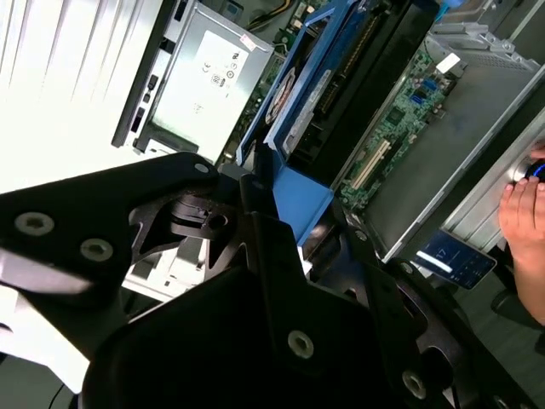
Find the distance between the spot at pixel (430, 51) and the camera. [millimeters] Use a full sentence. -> The spot at pixel (430, 51) has a depth from the camera of 449 millimeters.
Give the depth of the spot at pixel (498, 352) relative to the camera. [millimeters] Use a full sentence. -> The z-distance from the camera to the spot at pixel (498, 352) is 1911 millimeters.
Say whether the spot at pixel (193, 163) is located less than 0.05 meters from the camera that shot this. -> Nope
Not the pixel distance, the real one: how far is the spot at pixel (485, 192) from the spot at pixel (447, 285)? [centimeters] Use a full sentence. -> As the crow flies, the spot at pixel (485, 192) to the spot at pixel (447, 285) is 19.4 centimeters.
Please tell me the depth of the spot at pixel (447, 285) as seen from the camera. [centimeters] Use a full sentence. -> From the viewpoint of this photo, the spot at pixel (447, 285) is 64.2 centimeters away.
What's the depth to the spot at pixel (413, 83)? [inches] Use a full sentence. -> From the viewpoint of this photo, the spot at pixel (413, 83) is 18.1 inches away.
